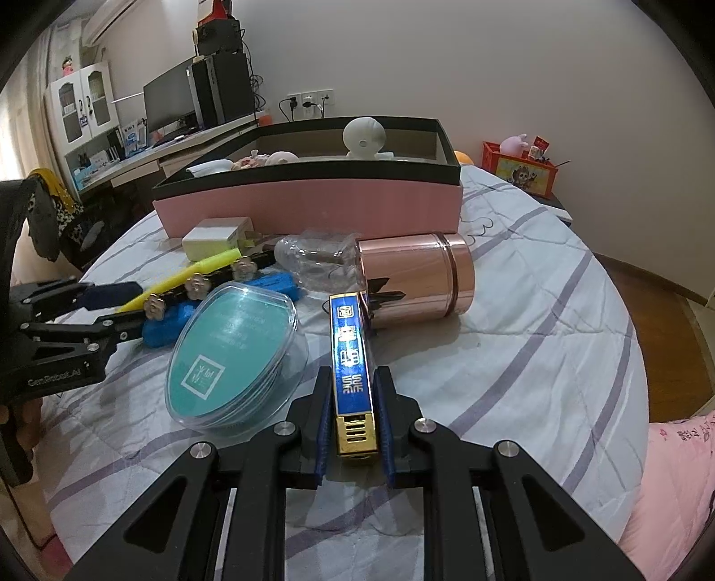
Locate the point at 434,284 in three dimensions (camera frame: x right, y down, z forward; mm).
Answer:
(34, -3, 119)

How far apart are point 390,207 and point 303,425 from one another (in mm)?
149

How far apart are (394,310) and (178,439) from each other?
0.118 m

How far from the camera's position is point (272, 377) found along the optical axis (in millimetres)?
100

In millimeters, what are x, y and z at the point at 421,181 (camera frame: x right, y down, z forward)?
(41, -71, 165)

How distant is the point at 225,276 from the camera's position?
15.4 centimetres

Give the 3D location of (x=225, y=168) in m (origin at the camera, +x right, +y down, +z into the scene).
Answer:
(-0.137, -0.130, 0.248)

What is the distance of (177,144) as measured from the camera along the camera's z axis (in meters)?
0.851

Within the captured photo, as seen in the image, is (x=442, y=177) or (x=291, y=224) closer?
(x=442, y=177)

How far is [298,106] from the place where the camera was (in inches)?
45.45

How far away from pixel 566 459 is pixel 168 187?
1.100 ft

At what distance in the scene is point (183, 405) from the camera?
0.084 meters

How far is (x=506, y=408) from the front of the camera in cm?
9.9

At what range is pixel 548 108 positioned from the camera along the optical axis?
852 millimetres

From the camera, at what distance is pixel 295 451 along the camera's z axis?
6.8 cm

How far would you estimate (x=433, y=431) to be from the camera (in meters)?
0.071

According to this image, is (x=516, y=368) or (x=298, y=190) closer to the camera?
(x=516, y=368)

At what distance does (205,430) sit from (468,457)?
0.307 ft

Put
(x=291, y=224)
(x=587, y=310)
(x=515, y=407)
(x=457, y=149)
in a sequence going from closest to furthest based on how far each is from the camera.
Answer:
(x=515, y=407), (x=587, y=310), (x=291, y=224), (x=457, y=149)

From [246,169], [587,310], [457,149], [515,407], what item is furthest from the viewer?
[457,149]

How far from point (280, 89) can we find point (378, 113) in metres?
0.525

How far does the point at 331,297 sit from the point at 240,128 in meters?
1.303

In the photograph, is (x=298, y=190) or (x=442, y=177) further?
(x=298, y=190)
